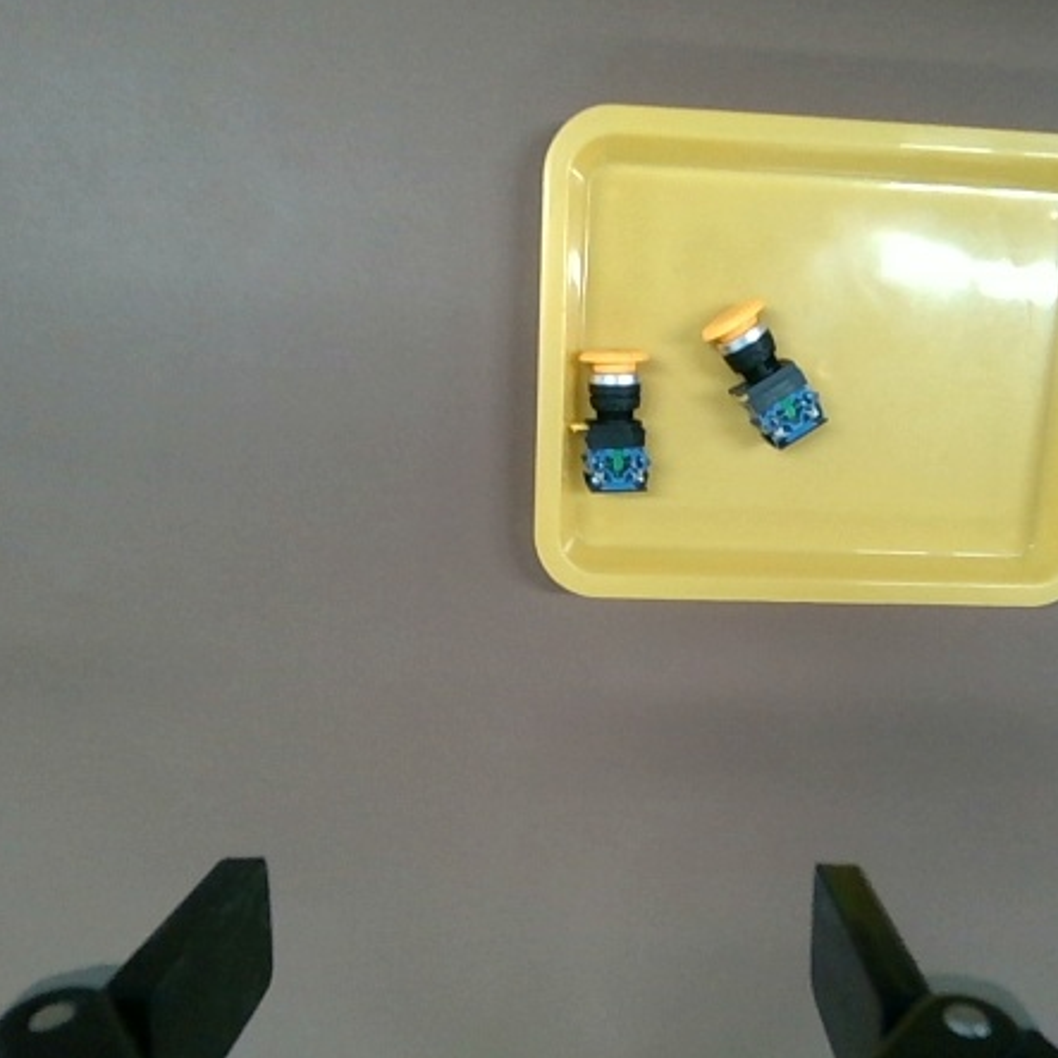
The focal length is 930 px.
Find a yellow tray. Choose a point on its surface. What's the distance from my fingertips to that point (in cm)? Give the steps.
Where the fingertips would meet: pixel (549, 884), depth ≈ 16.4 cm
Yellow tray: pixel (942, 271), depth ≈ 53.5 cm
Ahead = object depth - fingertip depth = 53.5 - 16.4 = 37.1 cm
Right of the fingertips ≈ 20.4 cm
Down from the fingertips ≈ -22.1 cm
Distance = √(ahead² + right² + down²) = √(37.1² + 20.4² + (-22.1)²) = 47.8 cm
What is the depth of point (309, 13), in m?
0.484
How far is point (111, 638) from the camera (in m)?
0.545
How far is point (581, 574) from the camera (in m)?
0.534
